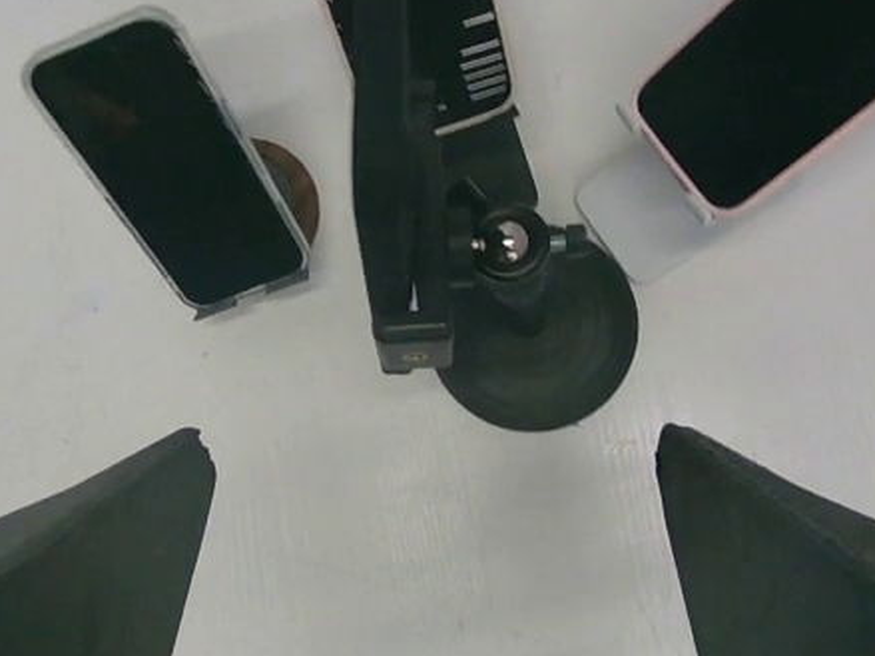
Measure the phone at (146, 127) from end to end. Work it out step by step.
Real size ≈ 14.7 cm
Edge pixels: (88, 32), (249, 294)
Size in pixels = √((249 - 88)² + (294 - 32)²) = 308 px
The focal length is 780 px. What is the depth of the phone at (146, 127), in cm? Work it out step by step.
Distance from the camera = focal length × real size / size in pixels = 780 × 14.7 / 308 = 37.2 cm
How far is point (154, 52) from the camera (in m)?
0.332
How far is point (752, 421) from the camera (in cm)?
40.0
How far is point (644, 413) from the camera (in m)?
0.409
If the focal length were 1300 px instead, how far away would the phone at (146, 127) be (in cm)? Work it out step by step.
Distance from the camera = focal length × real size / size in pixels = 1300 × 14.7 / 308 = 62.0 cm
